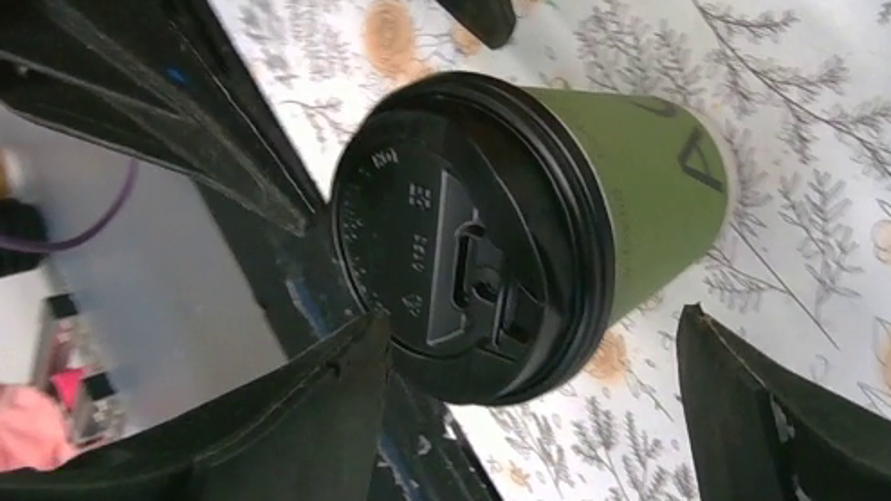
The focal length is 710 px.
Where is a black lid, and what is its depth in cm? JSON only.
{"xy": [473, 229], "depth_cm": 17.0}
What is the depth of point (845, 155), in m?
0.229
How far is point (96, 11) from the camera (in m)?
0.129
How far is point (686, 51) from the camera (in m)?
0.257
